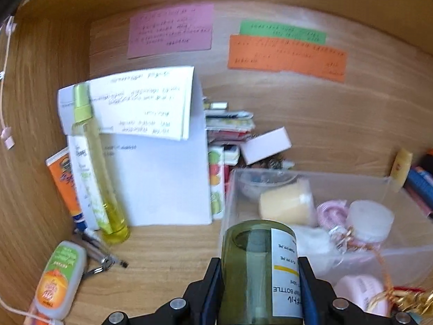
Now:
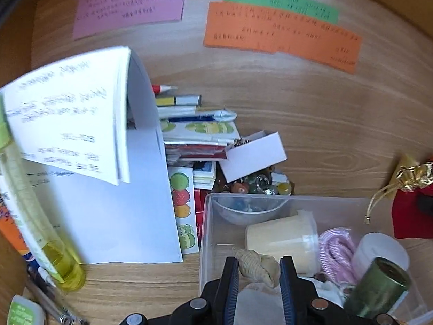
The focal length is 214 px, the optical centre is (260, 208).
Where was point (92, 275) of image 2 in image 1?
[135, 233]
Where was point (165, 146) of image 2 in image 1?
[206, 129]
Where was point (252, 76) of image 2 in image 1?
[264, 90]
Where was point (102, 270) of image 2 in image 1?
[144, 229]
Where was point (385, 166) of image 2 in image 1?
[384, 161]
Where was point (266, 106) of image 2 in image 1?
[276, 111]
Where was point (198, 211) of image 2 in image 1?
[225, 182]
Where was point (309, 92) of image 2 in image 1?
[309, 99]
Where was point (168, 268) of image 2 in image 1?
[199, 227]
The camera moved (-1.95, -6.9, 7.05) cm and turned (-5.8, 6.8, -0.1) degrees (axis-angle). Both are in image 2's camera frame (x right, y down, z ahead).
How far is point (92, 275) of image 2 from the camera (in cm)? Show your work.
Same point in image 1: (135, 233)
Lens distortion: too large to triangulate
Depth by eye ≈ 18.5 cm
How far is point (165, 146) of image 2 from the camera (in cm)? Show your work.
Same point in image 1: (206, 129)
Lens distortion: too large to triangulate
Depth by eye ≈ 15.3 cm
